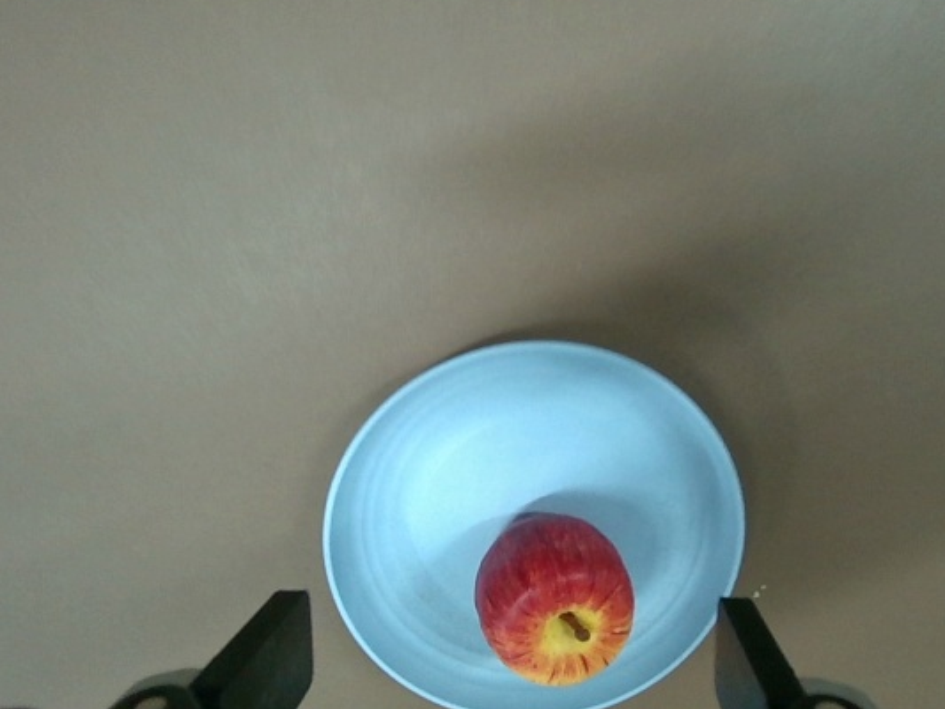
Q: how far apart the apple at pixel x=555, y=601 and the light blue plate at pixel x=507, y=431
A: Best guess: 3.2 in.
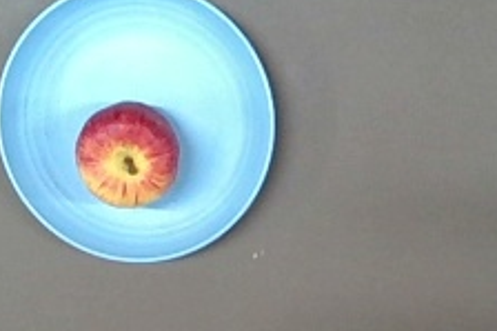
Q: how far apart the apple at pixel x=127, y=143 and the blue plate at pixel x=127, y=41
A: Best guess: 3.5 in.
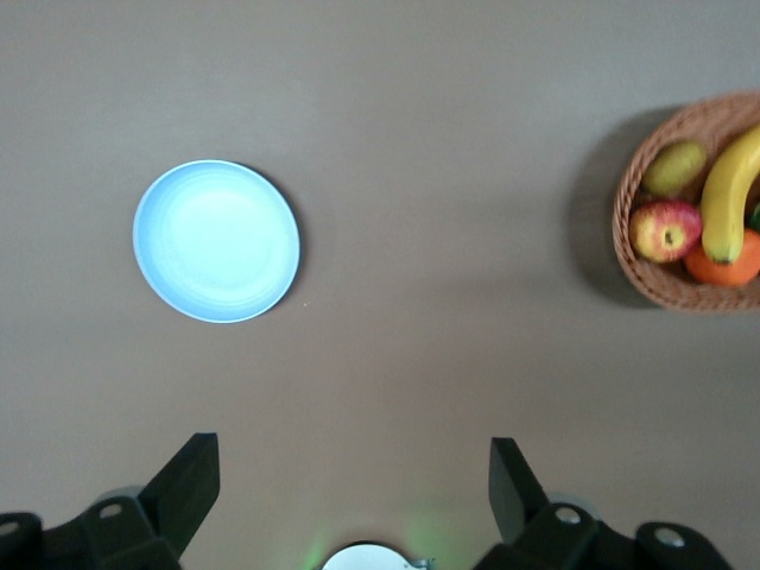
Q: how far apart the banana at pixel x=734, y=171 and the blue plate at pixel x=215, y=232
A: Best guess: 23.9 in.
